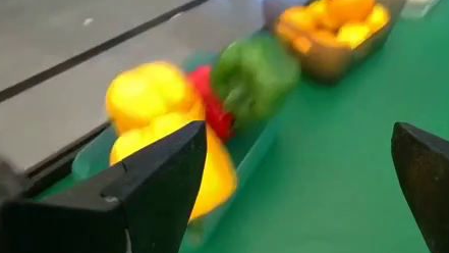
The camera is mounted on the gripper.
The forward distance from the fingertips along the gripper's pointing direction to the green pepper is 6.6 in.
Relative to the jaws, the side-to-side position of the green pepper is 0.9 in to the left.
